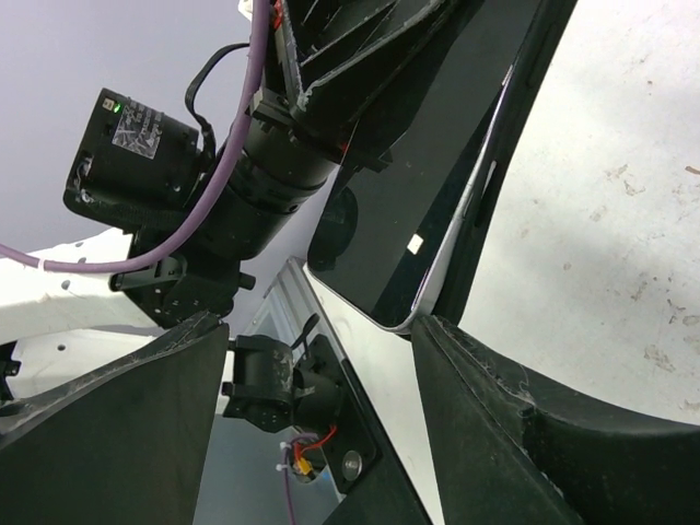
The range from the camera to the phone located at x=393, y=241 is 16.1 cm.
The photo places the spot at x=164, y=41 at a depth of 56.7 cm.
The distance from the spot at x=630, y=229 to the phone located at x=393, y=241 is 29.4 cm.
